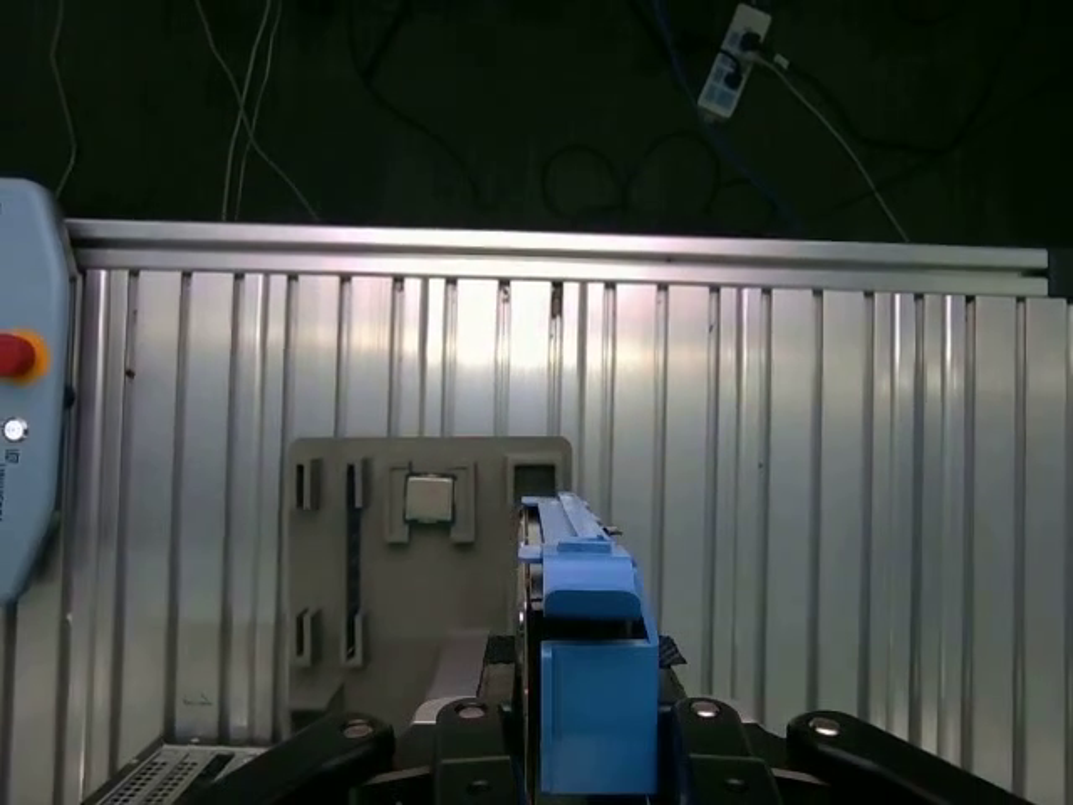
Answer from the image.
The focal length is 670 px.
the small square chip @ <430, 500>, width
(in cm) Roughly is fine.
I'd put it at 3 cm.
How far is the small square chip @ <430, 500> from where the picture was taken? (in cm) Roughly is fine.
48 cm, roughly.
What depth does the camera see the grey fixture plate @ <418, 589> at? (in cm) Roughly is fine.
It's roughly 49 cm from the lens.
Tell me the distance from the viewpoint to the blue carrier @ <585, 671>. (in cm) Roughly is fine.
Roughly 11 cm.
